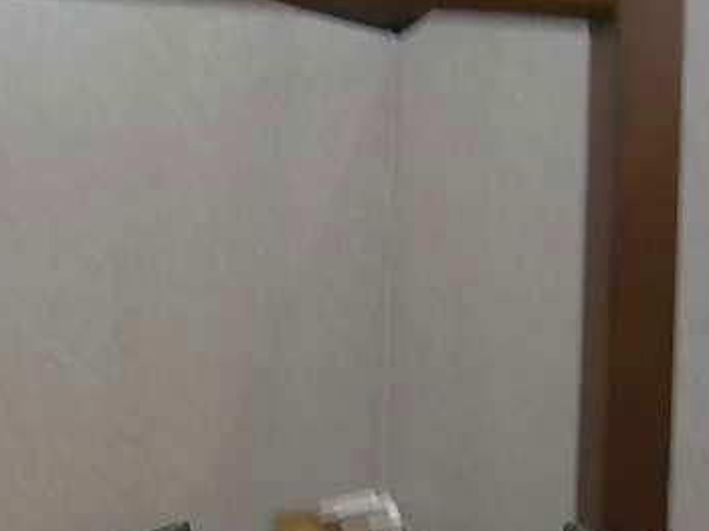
[request] What is the distance between the camera and the surface at (136, 412), in feet? Answer in JSON.
[reply] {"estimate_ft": 6.6}
[request] camera to the surface at (23, 418) distance pls
Use feet. Answer in JSON.
[reply] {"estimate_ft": 6.2}
[request] From the camera's point of view, is the surface at (5, 475) more than 3 feet away? Answer in JSON.
[reply] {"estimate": true}
[request] Estimate how far from the lens the surface at (154, 83) is. Use feet. Answer in JSON.
[reply] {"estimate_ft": 6.9}
[request] What depth would a depth sensor at the camera report for the surface at (382, 370), in feet? Answer in JSON.
[reply] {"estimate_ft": 7.6}
[request] How far does the surface at (514, 267) lie from the point of view of this shot, in feet? Answer in JSON.
[reply] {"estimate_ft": 6.1}
